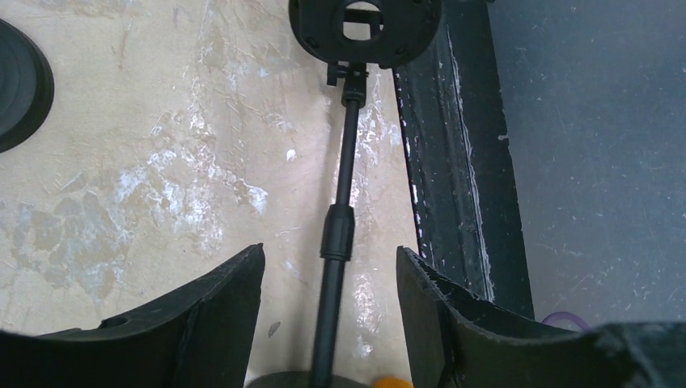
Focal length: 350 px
Farther one, the spot at pixel column 452, row 364 or the spot at pixel column 197, row 149?
A: the spot at pixel column 197, row 149
B: the spot at pixel column 452, row 364
Answer: A: the spot at pixel column 197, row 149
Farther one, the spot at pixel column 455, row 245 or the spot at pixel column 299, row 31?
A: the spot at pixel column 455, row 245
B: the spot at pixel column 299, row 31
Answer: A: the spot at pixel column 455, row 245
Straight-line distance, the spot at pixel column 377, row 186 to the spot at pixel column 455, row 245?
A: 9.5 centimeters
B: 4.5 centimeters
C: 20.0 centimeters
D: 2.1 centimeters
Answer: A: 9.5 centimeters
